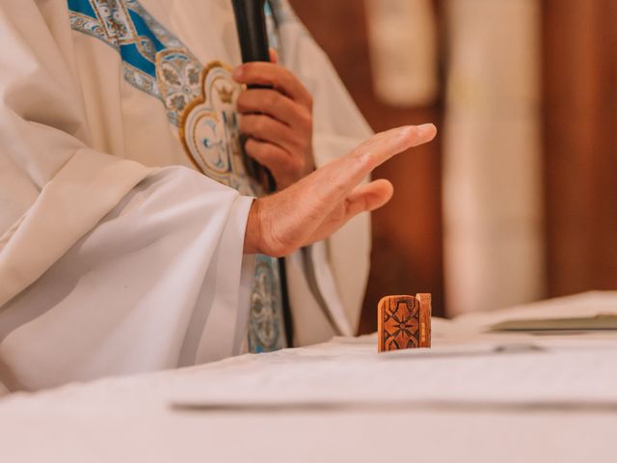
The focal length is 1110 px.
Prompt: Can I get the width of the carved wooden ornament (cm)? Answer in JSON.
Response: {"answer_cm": 5.9}

